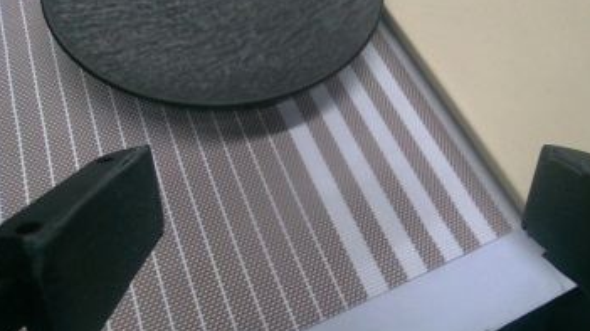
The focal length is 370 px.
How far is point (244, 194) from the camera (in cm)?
19.3
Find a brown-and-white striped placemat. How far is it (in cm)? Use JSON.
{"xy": [330, 190], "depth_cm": 19.8}
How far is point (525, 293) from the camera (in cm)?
18.5
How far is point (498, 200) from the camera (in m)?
0.205
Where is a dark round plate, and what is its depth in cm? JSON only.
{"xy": [202, 47], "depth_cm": 21.7}
